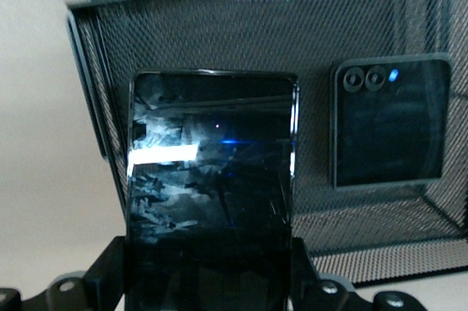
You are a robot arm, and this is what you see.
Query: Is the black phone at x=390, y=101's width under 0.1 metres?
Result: Yes
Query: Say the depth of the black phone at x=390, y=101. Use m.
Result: 0.195 metres
